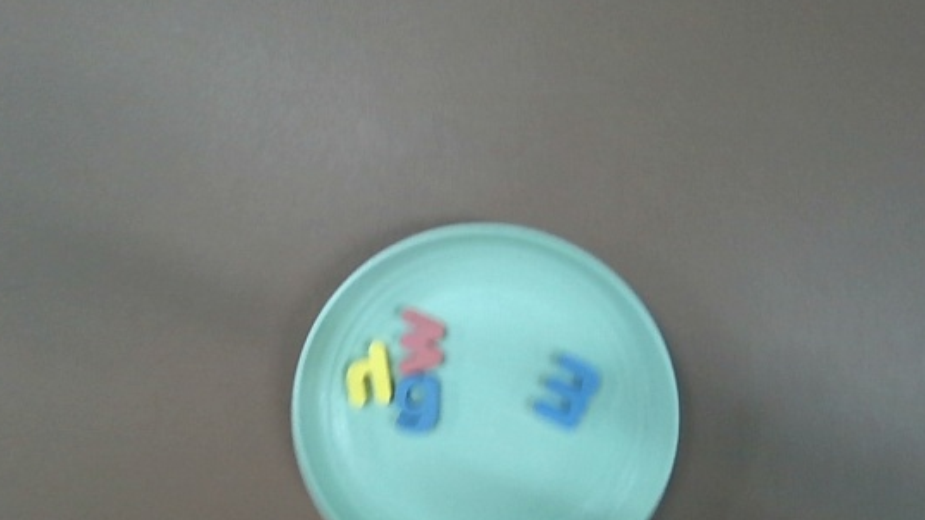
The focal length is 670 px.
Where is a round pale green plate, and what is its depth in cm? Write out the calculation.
Position in the image: (483, 508)
Edge pixels: (291, 414), (677, 414)
Size in pixels = 677 - 291 = 386 px
Physical size ≈ 19.9 cm
Distance = focal length * physical size / size in pixels = 670 * 19.9 / 386 = 34.5 cm
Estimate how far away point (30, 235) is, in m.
0.39
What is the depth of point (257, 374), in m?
0.39
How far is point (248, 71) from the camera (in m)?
0.36
